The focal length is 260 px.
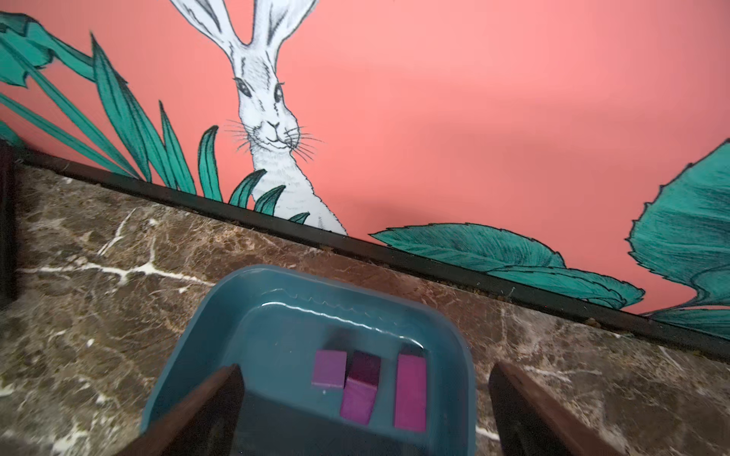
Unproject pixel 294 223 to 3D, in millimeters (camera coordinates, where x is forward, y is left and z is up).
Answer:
(381, 99, 15)

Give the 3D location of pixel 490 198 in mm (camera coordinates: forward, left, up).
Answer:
(261, -131, 34)

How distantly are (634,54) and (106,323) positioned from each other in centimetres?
50.4

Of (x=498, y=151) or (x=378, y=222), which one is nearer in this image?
(x=498, y=151)

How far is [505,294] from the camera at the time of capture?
0.333 m

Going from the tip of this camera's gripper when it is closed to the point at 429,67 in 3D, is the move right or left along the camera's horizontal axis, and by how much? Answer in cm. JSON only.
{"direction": "right", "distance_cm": 4.9}

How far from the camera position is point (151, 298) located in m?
0.299

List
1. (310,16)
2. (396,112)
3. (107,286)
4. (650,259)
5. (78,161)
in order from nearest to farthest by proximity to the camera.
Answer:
(310,16) → (396,112) → (650,259) → (107,286) → (78,161)

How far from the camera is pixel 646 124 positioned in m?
0.178

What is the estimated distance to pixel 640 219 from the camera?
0.234 m

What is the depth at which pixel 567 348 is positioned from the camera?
286 mm

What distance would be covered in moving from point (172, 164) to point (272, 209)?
148 mm

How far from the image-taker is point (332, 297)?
26.2 cm

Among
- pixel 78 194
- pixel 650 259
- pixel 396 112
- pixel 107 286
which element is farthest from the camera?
pixel 78 194

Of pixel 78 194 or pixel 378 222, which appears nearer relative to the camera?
pixel 378 222

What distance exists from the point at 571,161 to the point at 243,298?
0.326 m

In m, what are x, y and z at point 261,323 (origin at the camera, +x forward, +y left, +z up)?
(0.282, 0.110, -0.092)

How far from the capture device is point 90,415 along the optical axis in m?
0.242

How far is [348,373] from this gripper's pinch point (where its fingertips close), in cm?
18.1

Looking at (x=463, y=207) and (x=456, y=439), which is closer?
(x=456, y=439)

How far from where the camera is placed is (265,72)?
0.736 feet

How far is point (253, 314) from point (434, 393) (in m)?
0.205

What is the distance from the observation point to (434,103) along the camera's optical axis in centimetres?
20.6

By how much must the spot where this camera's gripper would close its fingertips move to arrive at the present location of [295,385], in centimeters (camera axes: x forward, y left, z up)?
(15.9, 6.6, -8.9)

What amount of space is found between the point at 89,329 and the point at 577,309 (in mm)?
577

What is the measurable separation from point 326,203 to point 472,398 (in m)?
0.245

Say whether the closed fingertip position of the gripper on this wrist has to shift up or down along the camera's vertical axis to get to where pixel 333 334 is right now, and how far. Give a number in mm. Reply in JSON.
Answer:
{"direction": "down", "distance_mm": 52}
